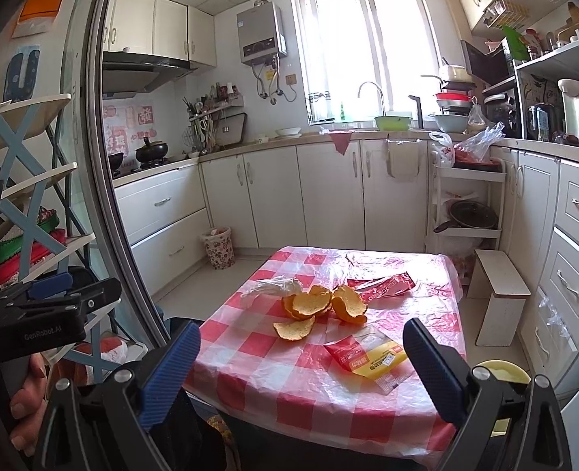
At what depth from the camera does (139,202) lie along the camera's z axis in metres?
1.24

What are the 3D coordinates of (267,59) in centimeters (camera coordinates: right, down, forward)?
(-19.4, -144.3, 166.8)

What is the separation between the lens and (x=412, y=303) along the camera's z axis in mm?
457

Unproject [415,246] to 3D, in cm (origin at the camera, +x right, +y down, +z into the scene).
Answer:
(73.7, 5.4, 133.1)

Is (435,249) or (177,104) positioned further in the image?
(177,104)

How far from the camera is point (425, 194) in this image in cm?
120.5

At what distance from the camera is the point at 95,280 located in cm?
46.0

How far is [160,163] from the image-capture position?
1.55m

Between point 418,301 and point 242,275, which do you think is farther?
point 242,275

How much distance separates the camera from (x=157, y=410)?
0.06 metres

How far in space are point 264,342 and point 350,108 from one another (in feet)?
6.07

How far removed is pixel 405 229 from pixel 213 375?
128.0 centimetres

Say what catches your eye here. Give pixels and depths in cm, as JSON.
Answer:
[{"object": "red-yellow wrapper", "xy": [369, 357], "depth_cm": 32.5}]

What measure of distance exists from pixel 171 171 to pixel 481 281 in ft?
6.11

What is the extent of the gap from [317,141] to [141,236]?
114.2cm

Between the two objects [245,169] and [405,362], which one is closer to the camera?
[405,362]

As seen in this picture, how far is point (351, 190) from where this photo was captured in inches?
54.18

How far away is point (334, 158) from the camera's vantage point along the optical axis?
4.416ft
